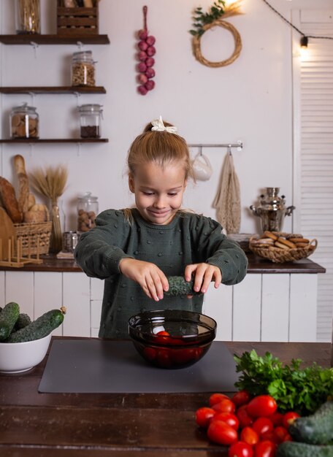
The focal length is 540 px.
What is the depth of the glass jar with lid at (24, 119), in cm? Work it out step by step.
Opposite edges: (24, 103), (24, 138)
Actual size ≈ 17.9 cm
Size in the image = 138 − 103 = 35 px
Distance from the camera = focal length × actual size ÷ size in the image = 540 × 17.9 ÷ 35 = 276.2 cm
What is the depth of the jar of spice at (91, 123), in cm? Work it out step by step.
Opposite edges: (90, 104), (90, 138)
Actual size ≈ 18.1 cm
Size in the image = 138 − 104 = 34 px
Distance from the camera = focal length × actual size ÷ size in the image = 540 × 18.1 ÷ 34 = 287.5 cm
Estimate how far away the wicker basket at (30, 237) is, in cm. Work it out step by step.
Opposite edges: (14, 227), (52, 227)
Actual size ≈ 18.1 cm
Size in the image = 52 − 14 = 38 px
Distance from the camera = focal length × actual size ÷ size in the image = 540 × 18.1 ÷ 38 = 257.2 cm
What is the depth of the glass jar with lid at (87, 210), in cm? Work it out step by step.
Opposite edges: (87, 193), (86, 231)
Actual size ≈ 20.0 cm
Size in the image = √((87 − 86)² + (231 − 193)²) = 38 px
Distance from the camera = focal length × actual size ÷ size in the image = 540 × 20.0 ÷ 38 = 284.2 cm
